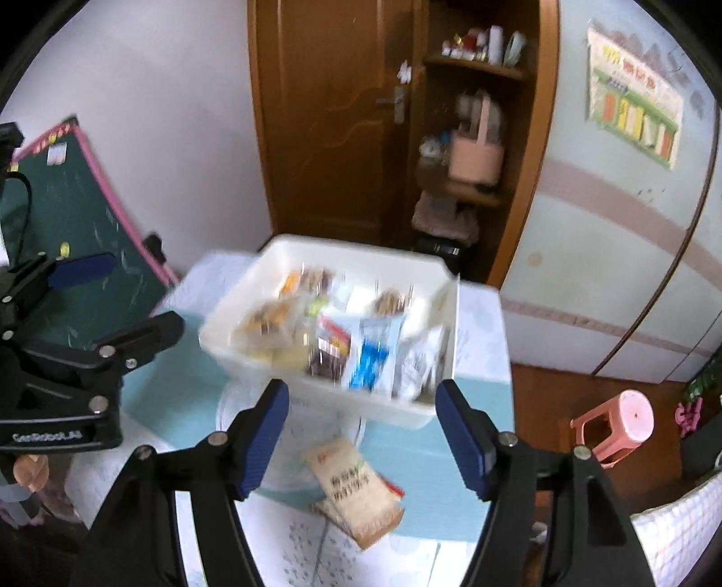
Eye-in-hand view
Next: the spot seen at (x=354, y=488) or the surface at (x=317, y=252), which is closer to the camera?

the spot seen at (x=354, y=488)

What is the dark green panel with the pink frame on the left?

It looks like a chalkboard.

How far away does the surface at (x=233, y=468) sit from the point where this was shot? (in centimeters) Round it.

7 centimetres

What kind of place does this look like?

A room in a home

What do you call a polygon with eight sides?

An octagon

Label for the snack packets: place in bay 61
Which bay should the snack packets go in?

Bay 61

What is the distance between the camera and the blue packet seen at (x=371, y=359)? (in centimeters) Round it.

31 centimetres

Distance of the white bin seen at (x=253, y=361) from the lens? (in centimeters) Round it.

29 centimetres

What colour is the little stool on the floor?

The little stool is pink.

